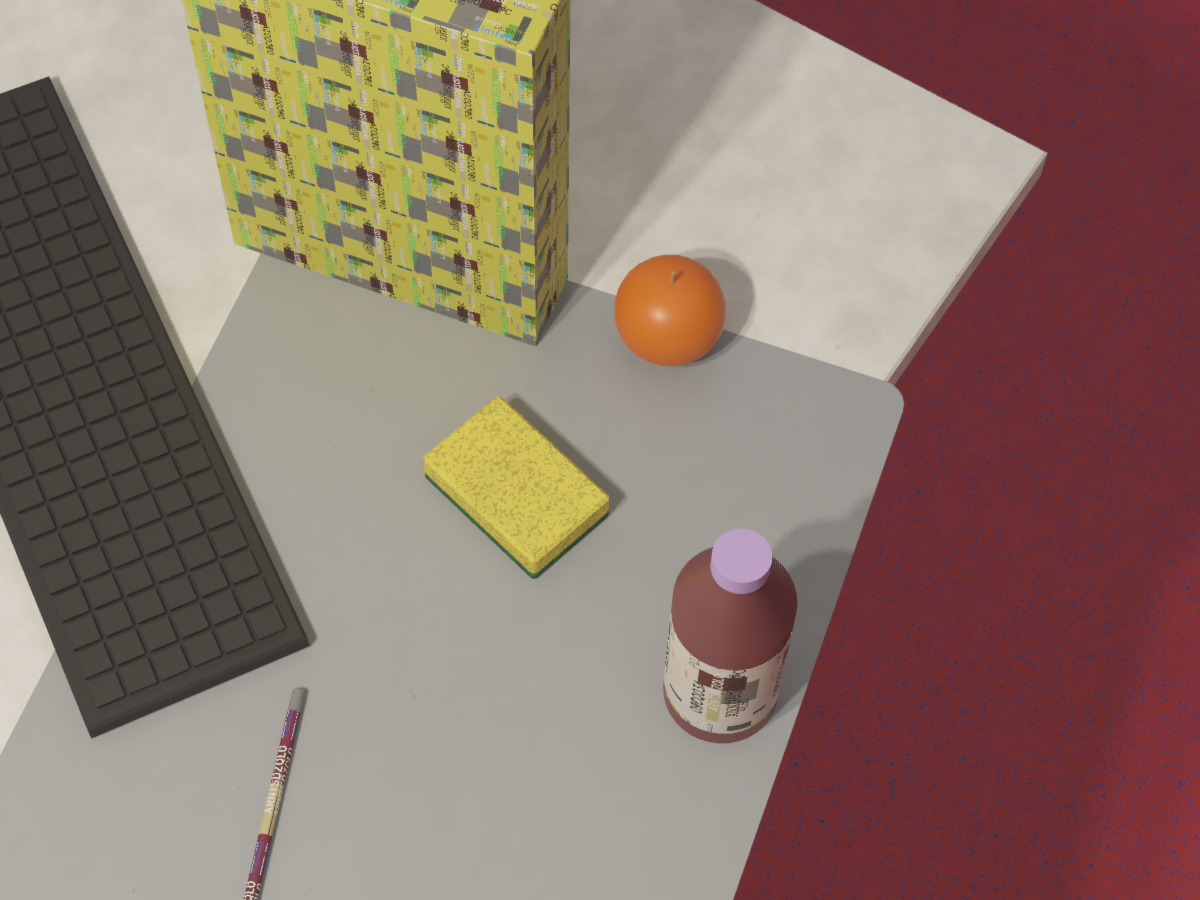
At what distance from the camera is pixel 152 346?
1398 millimetres

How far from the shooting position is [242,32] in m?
1.251

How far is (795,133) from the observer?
1.502 m

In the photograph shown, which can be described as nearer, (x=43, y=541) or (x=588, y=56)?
(x=43, y=541)

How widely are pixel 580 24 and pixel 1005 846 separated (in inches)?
38.64

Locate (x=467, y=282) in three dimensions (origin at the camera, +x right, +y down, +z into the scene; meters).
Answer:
(-0.078, -0.099, 1.387)

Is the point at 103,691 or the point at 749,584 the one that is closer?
the point at 749,584

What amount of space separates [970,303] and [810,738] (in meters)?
0.522

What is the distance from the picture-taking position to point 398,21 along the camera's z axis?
1.191 m

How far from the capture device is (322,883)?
1.260 m

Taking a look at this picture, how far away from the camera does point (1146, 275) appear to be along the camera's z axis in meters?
2.472

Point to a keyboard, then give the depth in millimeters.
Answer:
(114,452), 1363 millimeters

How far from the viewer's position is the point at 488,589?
4.410ft

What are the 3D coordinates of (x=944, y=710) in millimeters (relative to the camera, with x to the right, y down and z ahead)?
(328, 248, 2232)

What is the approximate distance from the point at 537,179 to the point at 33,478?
0.346 m

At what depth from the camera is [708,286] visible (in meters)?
1.379

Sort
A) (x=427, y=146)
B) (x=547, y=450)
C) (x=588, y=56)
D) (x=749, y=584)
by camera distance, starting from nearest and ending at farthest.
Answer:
1. (x=749, y=584)
2. (x=427, y=146)
3. (x=547, y=450)
4. (x=588, y=56)

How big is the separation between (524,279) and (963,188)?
308 millimetres
